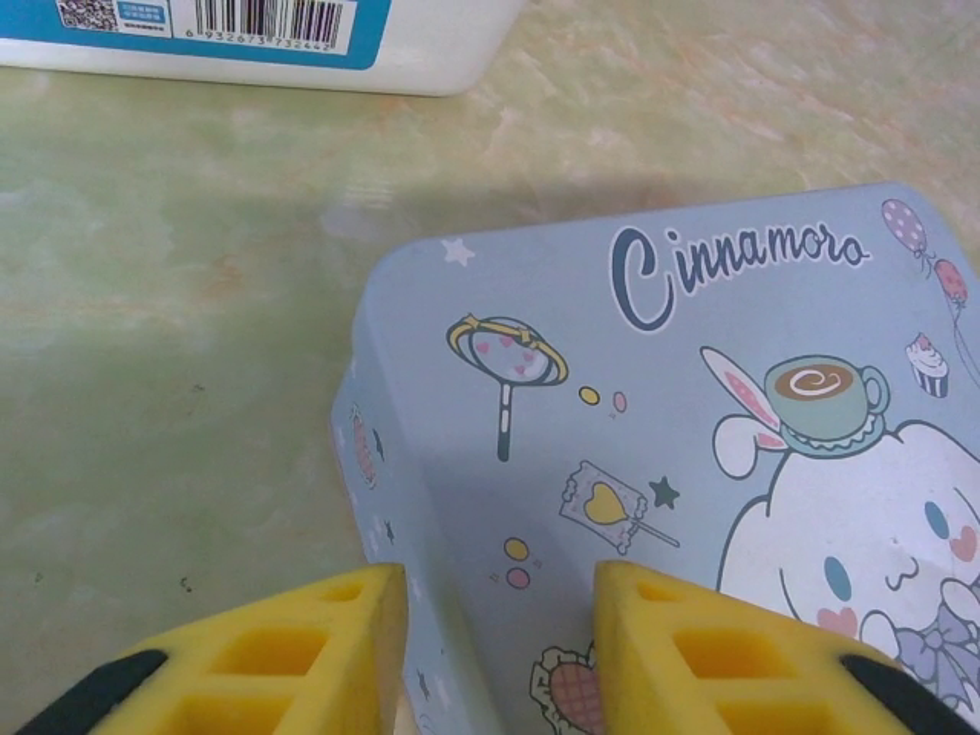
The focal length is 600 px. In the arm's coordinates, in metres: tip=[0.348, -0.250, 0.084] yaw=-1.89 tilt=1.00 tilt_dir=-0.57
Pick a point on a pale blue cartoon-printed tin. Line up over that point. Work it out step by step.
Pale blue cartoon-printed tin: pixel (723, 397)
Spot straight below the gripper: (496, 555)
Offset right in the picture ≈ 0.044 m
Offset up in the picture ≈ 0.032 m
Picture right, in the arm's axes = (cos(yaw), sin(yaw)) = (cos(-1.89), sin(-1.89)) = (-0.314, -0.949)
Picture up, in the arm's axes = (-sin(yaw), cos(yaw)) = (0.949, -0.314)
Move = offset right · picture right + offset up · picture up = 0.044 · (-0.314, -0.949) + 0.032 · (0.949, -0.314) = (0.017, -0.052) m
New position = tip + move = (0.348, -0.250) + (0.017, -0.052) = (0.365, -0.302) m
Length of the move = √(0.017² + (-0.052)²) = 0.055 m
Lined up already (within 0.02 m)? 0.055 ≥ 0.02, so no
